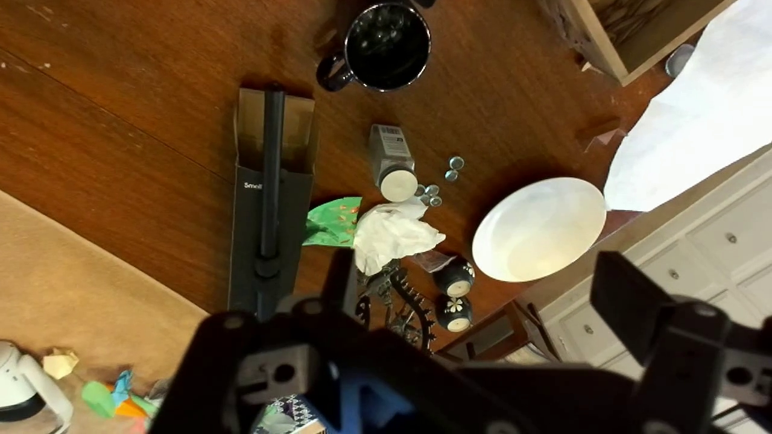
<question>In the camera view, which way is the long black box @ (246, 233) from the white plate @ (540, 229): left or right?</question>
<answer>Left.</answer>
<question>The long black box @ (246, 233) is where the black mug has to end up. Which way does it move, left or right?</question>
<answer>Left.</answer>
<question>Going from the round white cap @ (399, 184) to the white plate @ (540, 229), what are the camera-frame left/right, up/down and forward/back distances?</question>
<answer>Right 0.24 m / down 0.06 m / forward 0.23 m.</answer>
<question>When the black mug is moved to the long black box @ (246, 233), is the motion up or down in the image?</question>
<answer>Down.</answer>
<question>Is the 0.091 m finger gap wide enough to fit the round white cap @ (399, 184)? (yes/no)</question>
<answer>Yes.</answer>
